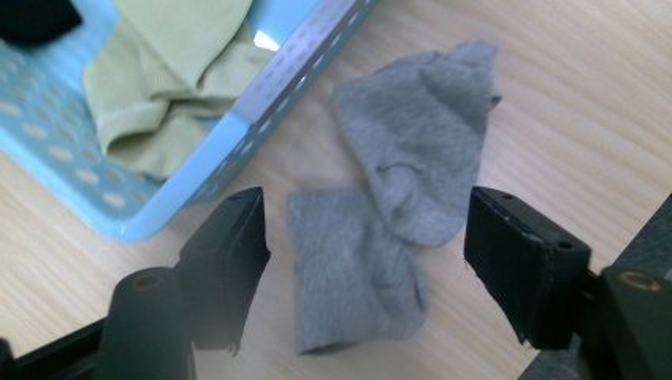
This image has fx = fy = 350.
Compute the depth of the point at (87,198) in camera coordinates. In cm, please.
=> 13.0 cm
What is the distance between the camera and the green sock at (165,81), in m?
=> 0.189 m
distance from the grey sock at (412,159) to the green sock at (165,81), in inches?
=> 5.7 in
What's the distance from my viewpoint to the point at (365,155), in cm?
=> 19.6 cm
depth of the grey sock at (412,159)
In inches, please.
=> 7.7 in
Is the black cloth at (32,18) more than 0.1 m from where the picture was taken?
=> Yep
